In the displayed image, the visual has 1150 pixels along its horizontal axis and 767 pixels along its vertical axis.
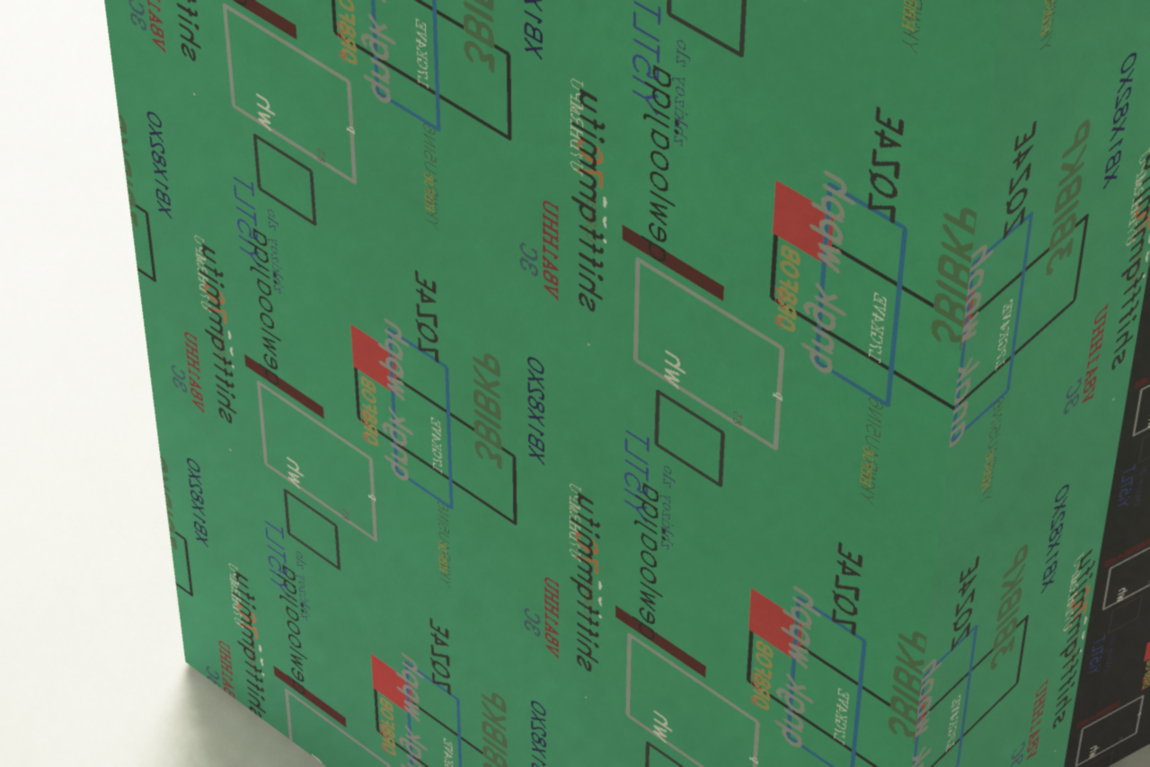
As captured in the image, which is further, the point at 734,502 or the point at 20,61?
the point at 20,61

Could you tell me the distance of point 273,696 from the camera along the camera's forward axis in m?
0.757

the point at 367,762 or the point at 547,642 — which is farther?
the point at 367,762

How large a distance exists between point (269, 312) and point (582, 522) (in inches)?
3.12

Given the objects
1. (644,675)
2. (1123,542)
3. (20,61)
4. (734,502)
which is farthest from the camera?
(20,61)

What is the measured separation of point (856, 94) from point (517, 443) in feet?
0.461

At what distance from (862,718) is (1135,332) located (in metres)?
0.082

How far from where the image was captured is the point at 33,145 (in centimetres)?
89.7

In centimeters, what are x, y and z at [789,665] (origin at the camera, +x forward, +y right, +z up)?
(60.7, 3.7, -4.9)

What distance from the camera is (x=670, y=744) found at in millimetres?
650

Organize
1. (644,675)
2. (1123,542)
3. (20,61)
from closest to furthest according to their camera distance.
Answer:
(644,675), (1123,542), (20,61)

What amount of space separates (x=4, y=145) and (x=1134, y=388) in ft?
1.143

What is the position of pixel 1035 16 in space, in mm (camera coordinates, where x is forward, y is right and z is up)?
(486, 64, 51)

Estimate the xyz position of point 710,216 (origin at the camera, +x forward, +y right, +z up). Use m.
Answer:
(0.549, 0.021, 0.026)

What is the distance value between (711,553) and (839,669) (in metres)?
0.030

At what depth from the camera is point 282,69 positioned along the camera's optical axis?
612mm

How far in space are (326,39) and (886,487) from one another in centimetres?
12.5

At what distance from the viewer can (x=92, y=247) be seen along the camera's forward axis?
87.1cm

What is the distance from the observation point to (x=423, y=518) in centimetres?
66.7

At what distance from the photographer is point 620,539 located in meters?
0.622

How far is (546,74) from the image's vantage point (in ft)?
1.830

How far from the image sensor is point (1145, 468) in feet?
2.249
